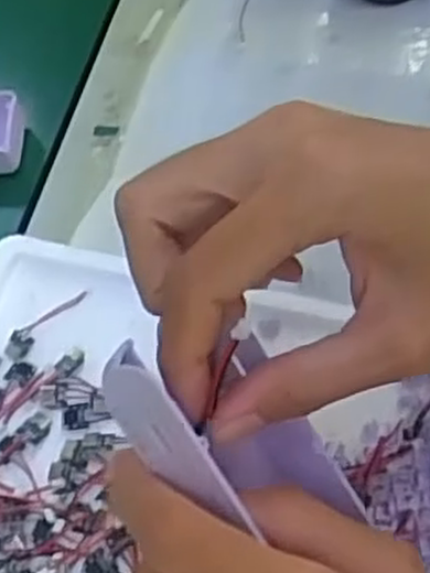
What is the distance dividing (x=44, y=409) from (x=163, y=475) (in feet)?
0.570

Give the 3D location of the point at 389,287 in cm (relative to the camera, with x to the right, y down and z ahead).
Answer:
(4.6, 0.0, 23.1)

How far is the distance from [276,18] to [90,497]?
30.7 centimetres

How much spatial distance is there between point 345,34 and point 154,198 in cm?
31.9

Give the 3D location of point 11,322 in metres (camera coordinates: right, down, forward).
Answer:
(-0.099, 0.017, 0.420)

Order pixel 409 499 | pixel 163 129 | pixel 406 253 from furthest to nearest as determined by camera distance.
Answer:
1. pixel 163 129
2. pixel 409 499
3. pixel 406 253

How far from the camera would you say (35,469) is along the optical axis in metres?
0.383

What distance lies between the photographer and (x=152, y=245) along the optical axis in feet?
0.768

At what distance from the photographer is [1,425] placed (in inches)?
15.59

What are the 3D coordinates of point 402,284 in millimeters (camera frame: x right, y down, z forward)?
(50, -1, 229)

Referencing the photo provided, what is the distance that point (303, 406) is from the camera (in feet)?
0.781

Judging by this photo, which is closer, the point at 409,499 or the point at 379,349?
the point at 379,349

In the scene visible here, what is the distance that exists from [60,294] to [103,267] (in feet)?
0.083

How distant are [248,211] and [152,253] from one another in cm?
3.1

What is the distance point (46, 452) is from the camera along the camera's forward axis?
38.7 cm

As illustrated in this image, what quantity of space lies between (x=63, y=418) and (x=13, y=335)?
0.049 m

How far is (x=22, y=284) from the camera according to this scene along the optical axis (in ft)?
1.397

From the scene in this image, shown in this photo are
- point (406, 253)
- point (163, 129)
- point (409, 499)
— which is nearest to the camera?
point (406, 253)

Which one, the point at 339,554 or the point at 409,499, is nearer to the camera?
the point at 339,554

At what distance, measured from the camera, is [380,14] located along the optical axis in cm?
51.1

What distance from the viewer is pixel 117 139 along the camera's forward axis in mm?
495

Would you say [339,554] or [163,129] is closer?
[339,554]

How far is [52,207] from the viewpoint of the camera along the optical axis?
0.476m
